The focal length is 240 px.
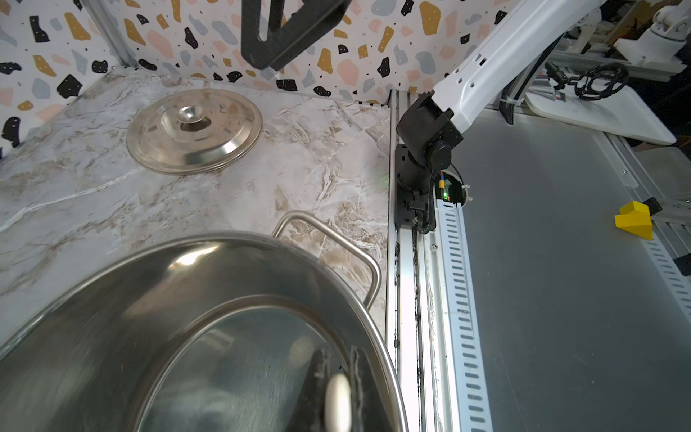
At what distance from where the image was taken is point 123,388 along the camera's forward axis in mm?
236

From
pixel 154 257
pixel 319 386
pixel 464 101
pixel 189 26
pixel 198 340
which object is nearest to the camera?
pixel 319 386

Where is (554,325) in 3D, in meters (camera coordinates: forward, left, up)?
(0.362, -0.320, -0.141)

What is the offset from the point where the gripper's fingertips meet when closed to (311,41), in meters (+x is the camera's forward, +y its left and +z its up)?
(0.057, 0.019, 0.158)

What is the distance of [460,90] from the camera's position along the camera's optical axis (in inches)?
12.87

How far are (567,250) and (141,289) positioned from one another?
0.619m

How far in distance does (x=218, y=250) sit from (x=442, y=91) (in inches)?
13.53

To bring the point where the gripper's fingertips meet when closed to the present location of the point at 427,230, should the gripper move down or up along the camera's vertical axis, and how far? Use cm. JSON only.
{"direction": "up", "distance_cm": 4.0}

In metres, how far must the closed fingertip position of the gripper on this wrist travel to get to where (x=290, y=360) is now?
0.243

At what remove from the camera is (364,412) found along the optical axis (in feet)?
0.214

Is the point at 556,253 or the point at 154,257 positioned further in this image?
the point at 556,253

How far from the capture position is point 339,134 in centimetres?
54.3

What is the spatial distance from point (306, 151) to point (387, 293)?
31.0 centimetres

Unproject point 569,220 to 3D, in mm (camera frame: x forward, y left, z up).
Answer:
(472, -446, 8)

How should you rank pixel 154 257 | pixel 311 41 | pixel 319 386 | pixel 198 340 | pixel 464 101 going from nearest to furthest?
pixel 319 386 < pixel 311 41 < pixel 154 257 < pixel 198 340 < pixel 464 101

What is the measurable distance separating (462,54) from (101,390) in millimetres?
810

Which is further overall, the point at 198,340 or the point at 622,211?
the point at 622,211

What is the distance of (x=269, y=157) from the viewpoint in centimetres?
48.8

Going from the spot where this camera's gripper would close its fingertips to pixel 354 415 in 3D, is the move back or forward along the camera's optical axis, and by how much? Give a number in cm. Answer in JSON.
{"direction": "back", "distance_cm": 2.5}

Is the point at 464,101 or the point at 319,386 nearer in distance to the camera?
the point at 319,386

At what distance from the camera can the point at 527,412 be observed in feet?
0.988

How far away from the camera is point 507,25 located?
29.5 cm

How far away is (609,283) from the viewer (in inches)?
16.04

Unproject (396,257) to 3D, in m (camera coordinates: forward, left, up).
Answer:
(0.401, -0.090, -0.051)

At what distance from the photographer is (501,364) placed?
1.073 feet

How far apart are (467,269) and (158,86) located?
76.7cm

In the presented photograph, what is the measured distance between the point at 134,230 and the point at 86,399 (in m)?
0.246
